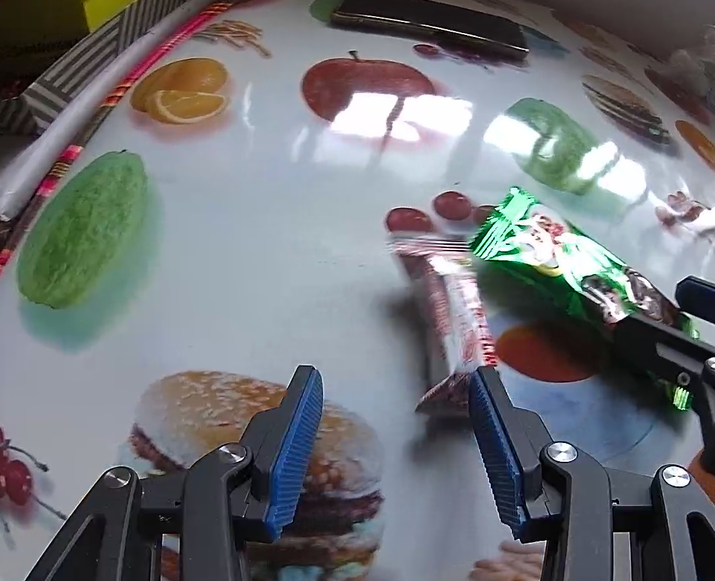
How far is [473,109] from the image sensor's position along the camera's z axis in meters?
0.22

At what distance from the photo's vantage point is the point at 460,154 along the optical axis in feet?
0.65

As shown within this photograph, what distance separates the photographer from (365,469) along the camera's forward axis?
0.402 feet

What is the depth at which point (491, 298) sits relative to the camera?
0.515 ft

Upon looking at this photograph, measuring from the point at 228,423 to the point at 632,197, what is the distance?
24.7 centimetres

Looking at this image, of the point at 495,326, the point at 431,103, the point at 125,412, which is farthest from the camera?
the point at 431,103

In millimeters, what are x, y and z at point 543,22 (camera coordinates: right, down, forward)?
(196, -290, 325)

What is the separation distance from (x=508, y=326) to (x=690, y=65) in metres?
0.47

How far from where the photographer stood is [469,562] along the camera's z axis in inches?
4.28

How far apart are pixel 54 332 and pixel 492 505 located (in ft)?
0.60

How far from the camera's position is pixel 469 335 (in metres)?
0.13

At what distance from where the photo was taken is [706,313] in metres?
0.14

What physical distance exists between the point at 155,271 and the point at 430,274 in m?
0.11

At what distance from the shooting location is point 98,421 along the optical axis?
120 mm

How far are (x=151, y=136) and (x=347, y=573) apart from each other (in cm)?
22.0

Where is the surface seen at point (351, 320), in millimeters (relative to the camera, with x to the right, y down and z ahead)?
(-2, 11, 148)

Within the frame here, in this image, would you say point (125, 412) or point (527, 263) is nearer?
point (125, 412)

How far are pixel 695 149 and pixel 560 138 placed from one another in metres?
0.18

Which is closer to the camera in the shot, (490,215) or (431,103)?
(490,215)

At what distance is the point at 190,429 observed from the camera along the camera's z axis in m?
0.12

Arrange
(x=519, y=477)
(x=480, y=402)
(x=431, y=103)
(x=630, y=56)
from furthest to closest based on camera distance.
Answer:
(x=630, y=56), (x=431, y=103), (x=480, y=402), (x=519, y=477)

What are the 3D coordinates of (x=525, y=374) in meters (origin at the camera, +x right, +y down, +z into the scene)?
(0.064, 0.033, 0.142)

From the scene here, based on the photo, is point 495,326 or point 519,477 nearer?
point 519,477
